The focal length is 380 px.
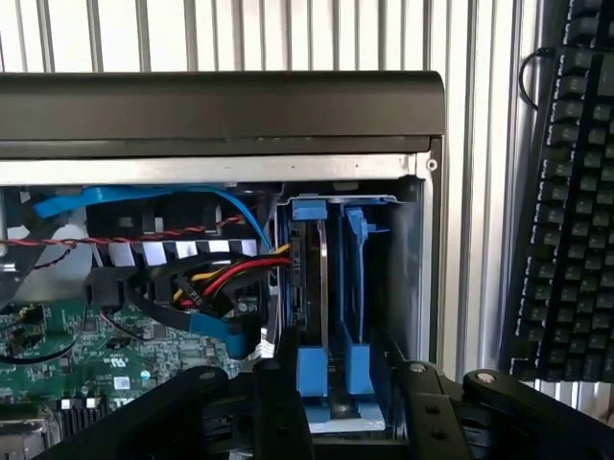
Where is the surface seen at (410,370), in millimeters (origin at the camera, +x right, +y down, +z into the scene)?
(30, 39, 107)

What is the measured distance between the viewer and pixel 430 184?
17.1cm

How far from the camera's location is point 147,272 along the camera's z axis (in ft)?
0.80

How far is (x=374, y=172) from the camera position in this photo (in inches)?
6.62

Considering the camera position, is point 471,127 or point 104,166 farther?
point 471,127

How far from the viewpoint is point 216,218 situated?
22.8 centimetres

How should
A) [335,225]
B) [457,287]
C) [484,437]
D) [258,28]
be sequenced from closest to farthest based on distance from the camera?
[484,437] → [335,225] → [258,28] → [457,287]

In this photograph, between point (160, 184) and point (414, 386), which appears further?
point (160, 184)

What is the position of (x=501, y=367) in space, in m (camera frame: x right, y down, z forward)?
(0.186, 0.128, 0.357)

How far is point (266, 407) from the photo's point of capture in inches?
3.32

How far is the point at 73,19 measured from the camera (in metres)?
0.32

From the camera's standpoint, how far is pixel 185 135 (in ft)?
0.53

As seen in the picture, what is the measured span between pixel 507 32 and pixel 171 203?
1.062 ft

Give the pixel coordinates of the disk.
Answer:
(310, 278)

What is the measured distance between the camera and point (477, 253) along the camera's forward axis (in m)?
0.36

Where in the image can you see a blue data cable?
(250, 218)

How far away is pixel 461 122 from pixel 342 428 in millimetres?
279

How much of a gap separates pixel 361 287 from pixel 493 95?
244 millimetres

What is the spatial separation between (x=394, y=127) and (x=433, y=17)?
23.1 centimetres
